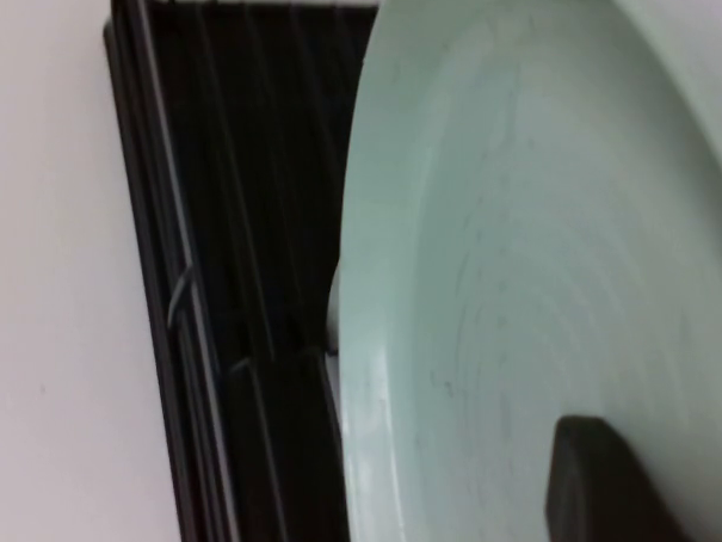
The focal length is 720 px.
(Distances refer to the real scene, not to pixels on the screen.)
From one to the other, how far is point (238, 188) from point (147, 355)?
0.102 m

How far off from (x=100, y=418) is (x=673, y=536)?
1.065ft

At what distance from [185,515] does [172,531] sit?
0.050 feet

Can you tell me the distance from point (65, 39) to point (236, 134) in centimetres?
10.8

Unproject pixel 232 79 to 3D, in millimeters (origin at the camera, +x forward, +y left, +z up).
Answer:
(418, 74, 110)

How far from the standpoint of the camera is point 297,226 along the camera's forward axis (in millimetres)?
406

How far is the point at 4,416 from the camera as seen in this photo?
346mm

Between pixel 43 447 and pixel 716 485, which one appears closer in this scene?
pixel 716 485

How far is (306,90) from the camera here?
43.2 centimetres

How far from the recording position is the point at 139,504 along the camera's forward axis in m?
0.354

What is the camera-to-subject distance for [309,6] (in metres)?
0.450

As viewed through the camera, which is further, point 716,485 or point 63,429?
point 63,429

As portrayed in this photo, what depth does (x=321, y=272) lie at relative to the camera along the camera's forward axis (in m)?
0.402

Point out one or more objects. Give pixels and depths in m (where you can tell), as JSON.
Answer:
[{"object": "plate", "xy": [516, 219]}, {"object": "rack", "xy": [252, 158], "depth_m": 0.409}]

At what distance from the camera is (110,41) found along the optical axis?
40.4cm

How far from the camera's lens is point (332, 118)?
1.421 ft

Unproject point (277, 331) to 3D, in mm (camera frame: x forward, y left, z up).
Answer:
(383, 44, -32)
